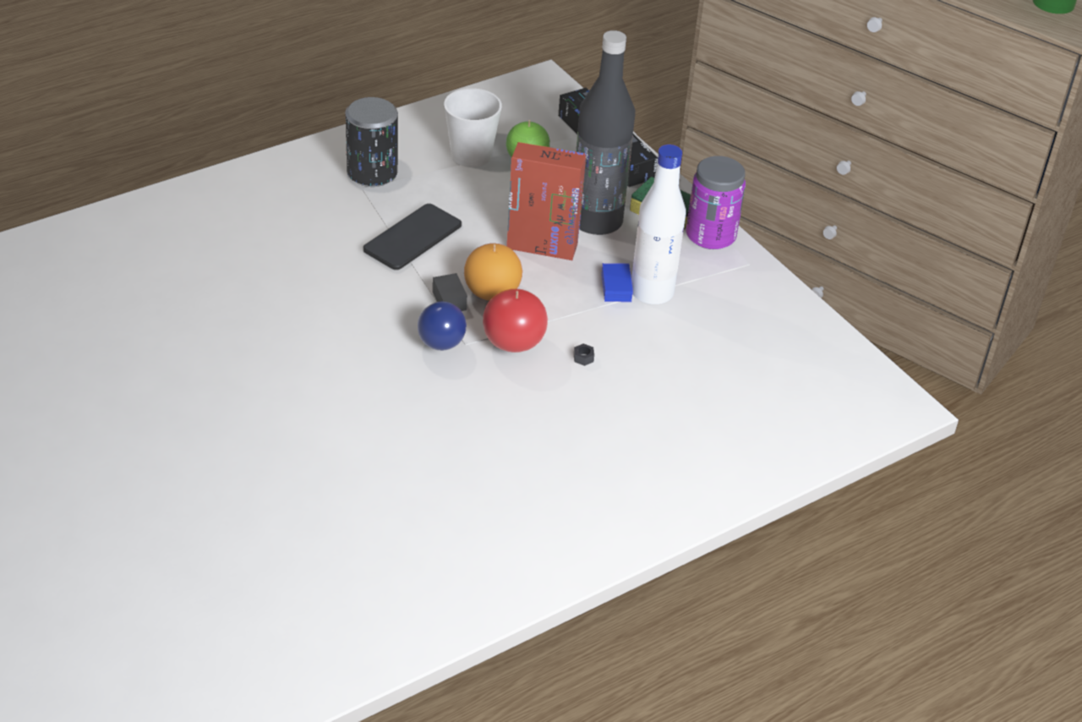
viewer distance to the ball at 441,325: 2.22 m
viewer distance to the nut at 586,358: 2.25 m
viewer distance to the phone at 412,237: 2.42 m
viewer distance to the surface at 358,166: 2.49 m
